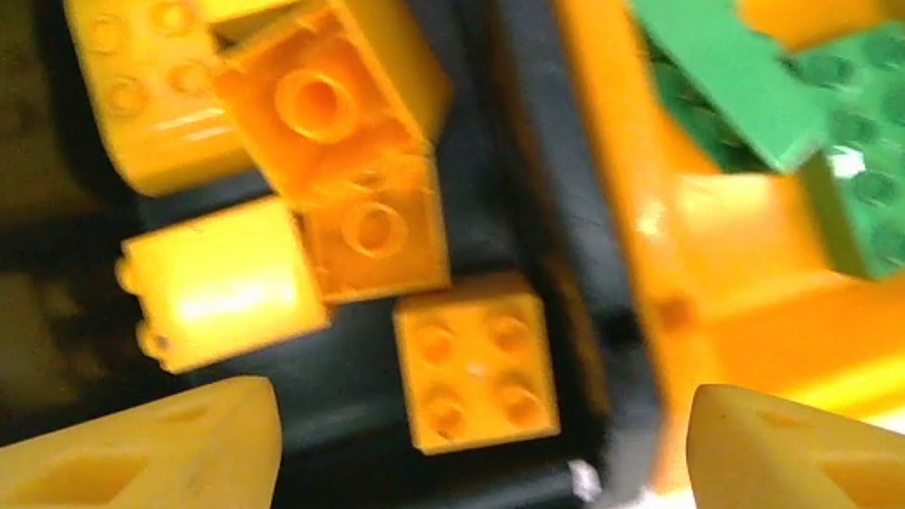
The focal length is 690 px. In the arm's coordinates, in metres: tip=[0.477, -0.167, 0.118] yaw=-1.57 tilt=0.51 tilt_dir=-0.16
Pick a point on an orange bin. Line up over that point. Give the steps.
Orange bin: pixel (577, 58)
Going straight down, the gripper lands at: (459, 333)
Gap right in the picture ≈ 0.018 m
Gap up in the picture ≈ 0.054 m
Picture right, in the arm's axes = (cos(yaw), sin(yaw)) = (cos(-1.57), sin(-1.57)) = (0.001, -1.000)
Picture up, in the arm's axes = (-sin(yaw), cos(yaw)) = (1.000, 0.001)
Move = gap right · picture right + gap up · picture up = 0.018 · (0.001, -1.000) + 0.054 · (1.000, 0.001) = (0.054, -0.018) m
Goal = tip + move = (0.477, -0.167) + (0.054, -0.018) = (0.531, -0.185) m
Distance to move = √(0.054² + (-0.018)²) = 0.057 m
Lined up already (within 0.02 m)? 0.057 ≥ 0.02, so no
